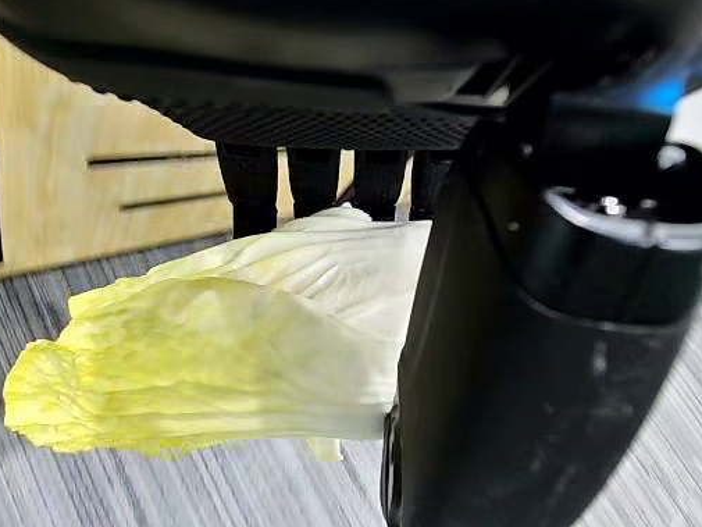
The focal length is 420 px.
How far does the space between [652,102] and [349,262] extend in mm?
87

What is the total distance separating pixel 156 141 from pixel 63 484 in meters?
0.40

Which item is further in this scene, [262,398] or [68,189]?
[68,189]

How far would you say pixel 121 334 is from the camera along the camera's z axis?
0.12 m

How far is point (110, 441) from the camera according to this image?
4.95 inches

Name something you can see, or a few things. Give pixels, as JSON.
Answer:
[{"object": "pale yellow-green cabbage", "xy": [211, 352]}]

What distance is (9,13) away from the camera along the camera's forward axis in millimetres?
50

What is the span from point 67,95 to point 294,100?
1.235ft

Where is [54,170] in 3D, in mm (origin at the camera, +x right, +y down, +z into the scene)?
(-283, -89, 409)

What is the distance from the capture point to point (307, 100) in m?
0.06

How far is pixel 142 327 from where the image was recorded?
0.12 metres

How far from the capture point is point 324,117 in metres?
0.08

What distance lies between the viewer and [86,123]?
38.0 cm

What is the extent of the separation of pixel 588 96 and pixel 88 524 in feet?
2.06

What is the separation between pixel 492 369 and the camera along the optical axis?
51 millimetres

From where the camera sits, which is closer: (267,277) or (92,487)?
(267,277)

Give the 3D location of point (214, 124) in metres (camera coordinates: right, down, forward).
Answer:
(-0.026, -0.027, 0.080)

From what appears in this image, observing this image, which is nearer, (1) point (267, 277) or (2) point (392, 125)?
(2) point (392, 125)
